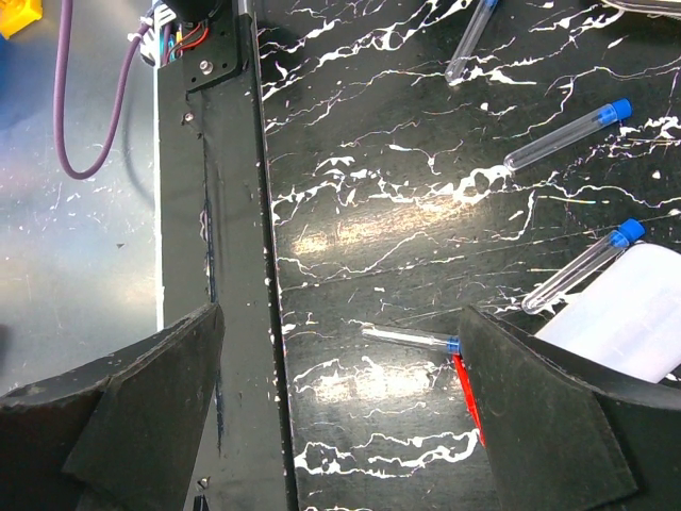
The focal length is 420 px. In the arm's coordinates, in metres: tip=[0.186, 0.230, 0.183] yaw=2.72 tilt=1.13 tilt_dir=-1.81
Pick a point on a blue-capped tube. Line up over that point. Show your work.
Blue-capped tube: pixel (474, 34)
Going straight down, the gripper lands at: (427, 334)
Error right in the picture ≈ 0.052 m
Error up in the picture ≈ 0.234 m
Picture right, in the arm's axes = (cos(yaw), sin(yaw)) = (cos(2.72), sin(2.72)) = (-0.912, 0.409)
Picture up, in the arm's axes = (-sin(yaw), cos(yaw)) = (-0.409, -0.912)
Move = error right * picture right + error up * picture up = 0.052 * (-0.912, 0.409) + 0.234 * (-0.409, -0.912) = (-0.143, -0.192) m
Goal = tip + move = (0.186, 0.230) + (-0.143, -0.192) = (0.043, 0.038) m
Distance to move = sqrt((-0.143)^2 + (-0.192)^2) = 0.239 m
Lined up already (within 0.02 m)? 0.239 >= 0.02, so no
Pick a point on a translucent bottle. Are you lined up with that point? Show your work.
Translucent bottle: pixel (611, 245)
Going straight down, the gripper lands at: (427, 334)
Error right in the picture ≈ 0.124 m
Error up in the picture ≈ 0.053 m
Picture right, in the arm's axes = (cos(yaw), sin(yaw)) = (cos(2.72), sin(2.72)) = (-0.912, 0.409)
Picture up, in the arm's axes = (-sin(yaw), cos(yaw)) = (-0.409, -0.912)
Move = error right * picture right + error up * picture up = 0.124 * (-0.912, 0.409) + 0.053 * (-0.409, -0.912) = (-0.135, 0.002) m
Goal = tip + move = (0.186, 0.230) + (-0.135, 0.002) = (0.051, 0.232) m
Distance to move = sqrt((-0.135)^2 + 0.002^2) = 0.135 m
Lined up (within 0.02 m)? 0.135 >= 0.02, so no
